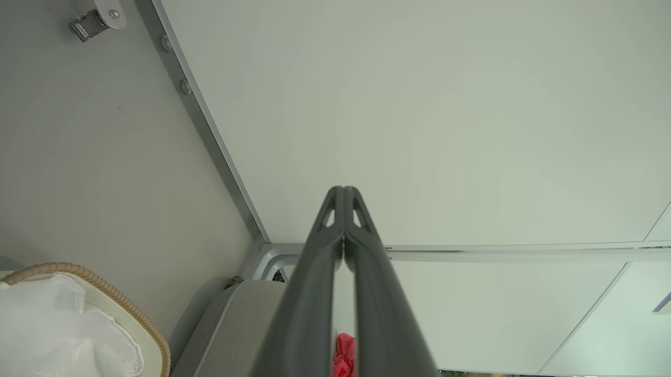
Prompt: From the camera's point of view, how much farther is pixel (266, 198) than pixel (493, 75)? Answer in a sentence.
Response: Measured from the camera, pixel (266, 198) sits behind pixel (493, 75) by 0.284 m.

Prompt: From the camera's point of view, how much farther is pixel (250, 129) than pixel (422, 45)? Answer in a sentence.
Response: Measured from the camera, pixel (250, 129) sits behind pixel (422, 45) by 0.162 m.

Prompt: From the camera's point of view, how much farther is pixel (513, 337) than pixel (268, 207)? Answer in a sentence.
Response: Measured from the camera, pixel (513, 337) sits behind pixel (268, 207) by 0.219 m.

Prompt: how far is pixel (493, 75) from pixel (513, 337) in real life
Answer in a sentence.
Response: The distance of pixel (513, 337) from pixel (493, 75) is about 1.077 m.

